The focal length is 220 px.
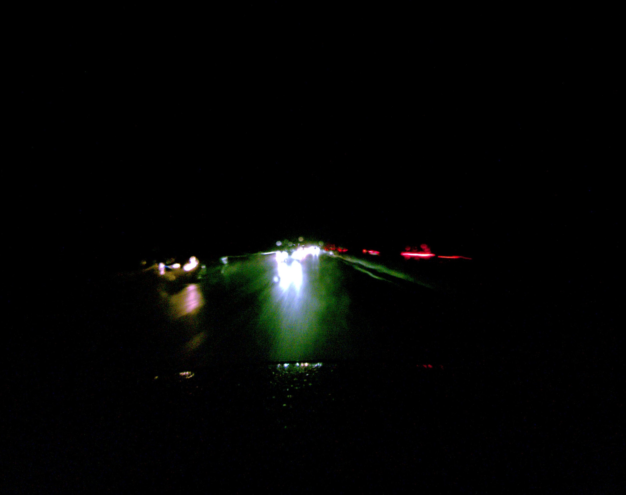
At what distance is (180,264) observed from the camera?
1189 centimetres

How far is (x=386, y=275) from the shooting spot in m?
10.0

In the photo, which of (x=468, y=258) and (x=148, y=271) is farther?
(x=148, y=271)

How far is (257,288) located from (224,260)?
7337 millimetres

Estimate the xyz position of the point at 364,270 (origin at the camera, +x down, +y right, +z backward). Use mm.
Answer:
(1425, 3295, -13889)

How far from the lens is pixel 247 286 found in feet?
33.0

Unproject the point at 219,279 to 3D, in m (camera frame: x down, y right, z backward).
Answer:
(1.87, -5.45, -12.82)

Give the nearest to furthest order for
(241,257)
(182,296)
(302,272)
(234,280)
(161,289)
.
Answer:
(182,296)
(161,289)
(234,280)
(302,272)
(241,257)

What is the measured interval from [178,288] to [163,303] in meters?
3.23

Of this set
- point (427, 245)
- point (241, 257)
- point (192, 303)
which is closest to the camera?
point (192, 303)

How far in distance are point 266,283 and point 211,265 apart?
193 inches

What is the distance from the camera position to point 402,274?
27.2ft

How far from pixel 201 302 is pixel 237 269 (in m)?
12.0

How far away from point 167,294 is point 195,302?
8.28 ft

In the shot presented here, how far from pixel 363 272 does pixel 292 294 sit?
6.92 meters

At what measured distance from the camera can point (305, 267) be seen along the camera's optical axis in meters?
18.5

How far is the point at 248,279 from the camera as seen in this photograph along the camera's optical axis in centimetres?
1249

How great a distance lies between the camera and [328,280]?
11.1 m

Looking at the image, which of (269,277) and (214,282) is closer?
(214,282)

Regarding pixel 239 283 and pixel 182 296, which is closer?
pixel 182 296

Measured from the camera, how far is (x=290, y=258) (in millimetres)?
28752

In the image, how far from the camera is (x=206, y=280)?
511 inches

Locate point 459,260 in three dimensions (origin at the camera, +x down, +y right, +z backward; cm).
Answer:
(109, 1214, -1822)
